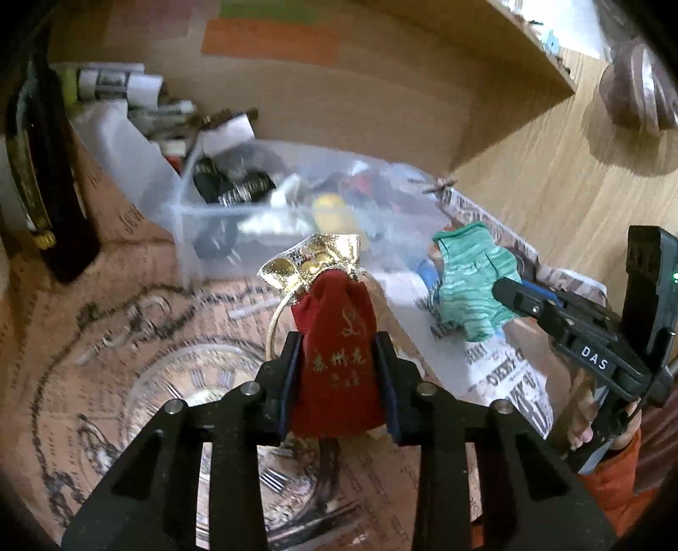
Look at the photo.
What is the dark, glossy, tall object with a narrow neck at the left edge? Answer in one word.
Bottle
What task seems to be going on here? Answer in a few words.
Picking up a small pouch
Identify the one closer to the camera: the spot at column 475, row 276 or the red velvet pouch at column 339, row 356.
The red velvet pouch.
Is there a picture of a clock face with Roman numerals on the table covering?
Yes, there is
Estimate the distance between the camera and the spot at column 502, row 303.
Approx. 6.5 inches.
